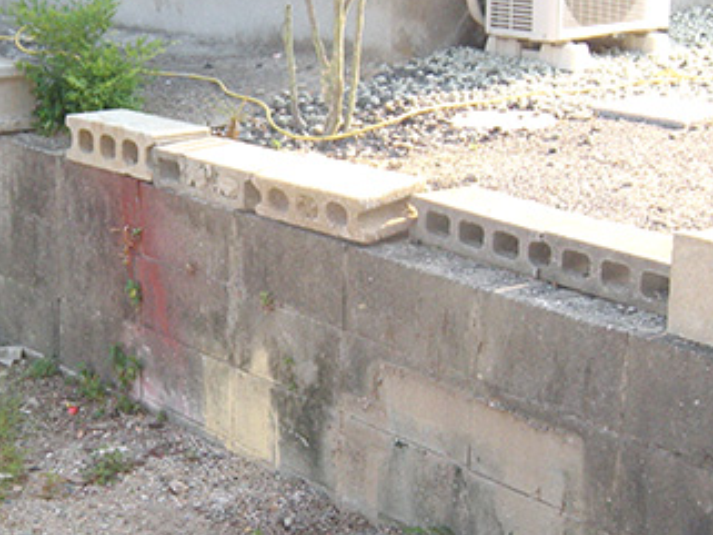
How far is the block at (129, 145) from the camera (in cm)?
438.1
